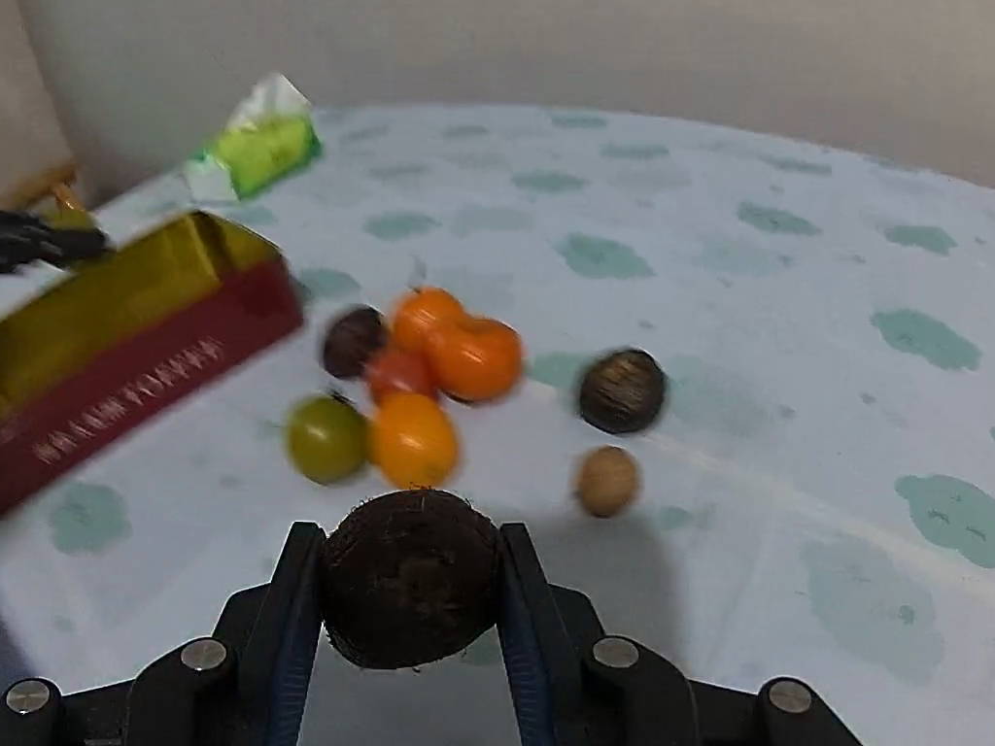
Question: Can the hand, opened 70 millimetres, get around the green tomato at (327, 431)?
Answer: Yes.

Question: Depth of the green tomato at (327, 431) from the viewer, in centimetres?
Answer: Approximately 24 centimetres.

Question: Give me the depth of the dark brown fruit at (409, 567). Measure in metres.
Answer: Approximately 0.10 metres.

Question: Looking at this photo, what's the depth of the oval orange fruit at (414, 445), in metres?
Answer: Approximately 0.22 metres.

